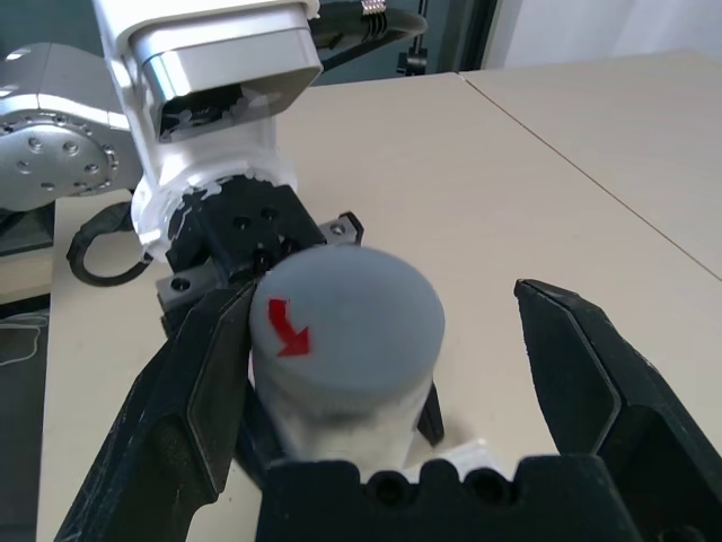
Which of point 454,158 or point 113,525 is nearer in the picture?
point 113,525

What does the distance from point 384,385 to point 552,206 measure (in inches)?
18.72

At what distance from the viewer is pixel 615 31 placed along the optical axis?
1.531 metres

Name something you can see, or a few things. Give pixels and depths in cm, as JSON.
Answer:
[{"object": "red arrow", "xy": [285, 326], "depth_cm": 11.2}]

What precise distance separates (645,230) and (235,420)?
1.729 ft

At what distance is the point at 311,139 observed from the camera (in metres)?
0.592

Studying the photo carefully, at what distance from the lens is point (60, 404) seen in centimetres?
29.5

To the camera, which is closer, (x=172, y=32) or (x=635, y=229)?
(x=172, y=32)

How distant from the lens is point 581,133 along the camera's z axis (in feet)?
2.152

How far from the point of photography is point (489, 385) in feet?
1.093

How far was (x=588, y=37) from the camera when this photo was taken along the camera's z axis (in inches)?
60.99

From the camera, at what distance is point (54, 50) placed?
0.197 metres

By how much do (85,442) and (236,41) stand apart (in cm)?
27.1

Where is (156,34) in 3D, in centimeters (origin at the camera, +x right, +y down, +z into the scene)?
(-5.1, -6.1, 11.4)

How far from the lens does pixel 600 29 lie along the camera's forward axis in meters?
1.531

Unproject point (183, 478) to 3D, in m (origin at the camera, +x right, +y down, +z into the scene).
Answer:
(-0.030, 0.037, 0.079)

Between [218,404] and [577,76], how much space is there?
0.959 metres

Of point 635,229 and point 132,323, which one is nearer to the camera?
point 132,323
